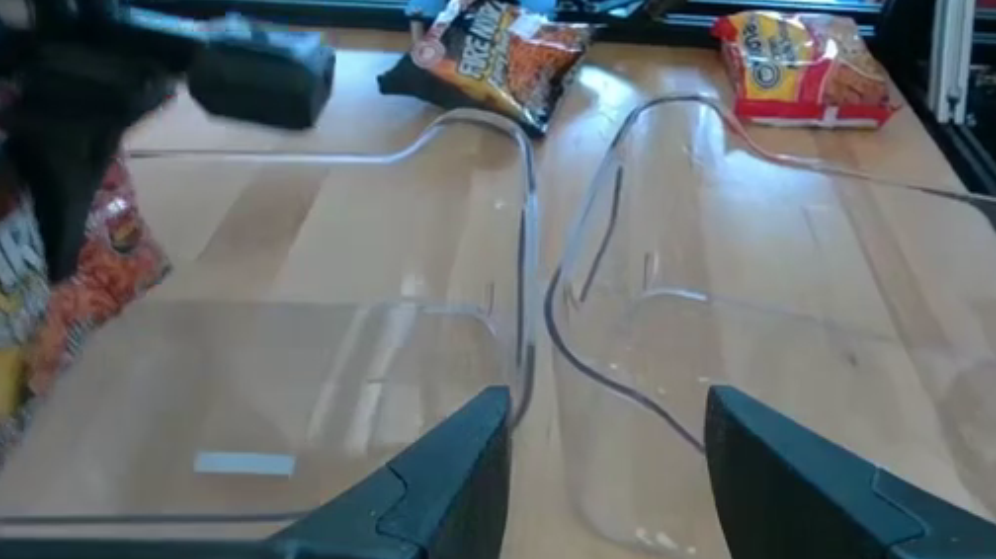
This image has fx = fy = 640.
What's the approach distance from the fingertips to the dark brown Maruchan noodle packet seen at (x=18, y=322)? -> 3.6 in.
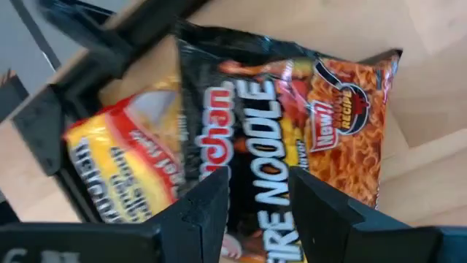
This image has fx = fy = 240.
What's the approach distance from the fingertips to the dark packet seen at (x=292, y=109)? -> 0.6 in.
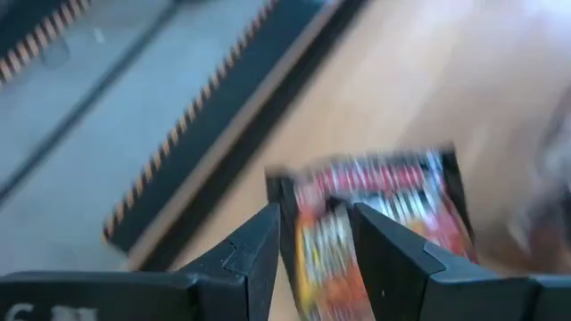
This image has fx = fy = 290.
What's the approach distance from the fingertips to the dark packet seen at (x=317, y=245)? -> 2.4 in.
